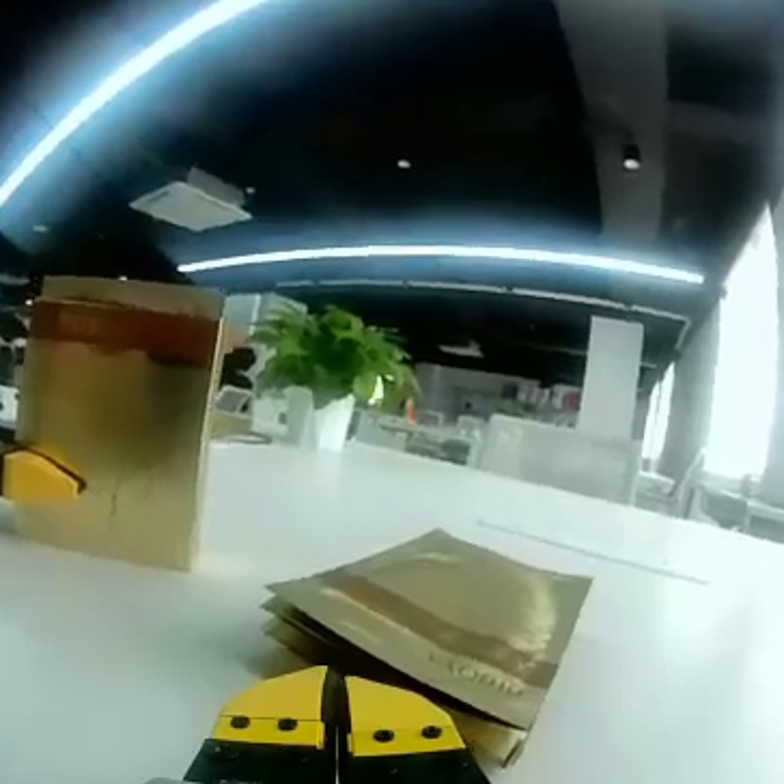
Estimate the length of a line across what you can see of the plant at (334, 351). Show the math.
True size ≈ 19.9 cm
Edge pixels: (334, 306), (334, 399)
Size in the image = 399 - 306 = 93 px
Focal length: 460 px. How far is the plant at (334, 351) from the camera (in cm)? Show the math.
Depth = focal length · true size / size in the image = 460 · 19.9 / 93 = 98.4 cm
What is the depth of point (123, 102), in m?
2.21
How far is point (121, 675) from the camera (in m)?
0.14
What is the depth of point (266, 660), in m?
0.18
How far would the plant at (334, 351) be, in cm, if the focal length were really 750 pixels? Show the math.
Depth = focal length · true size / size in the image = 750 · 19.9 / 93 = 160.5 cm
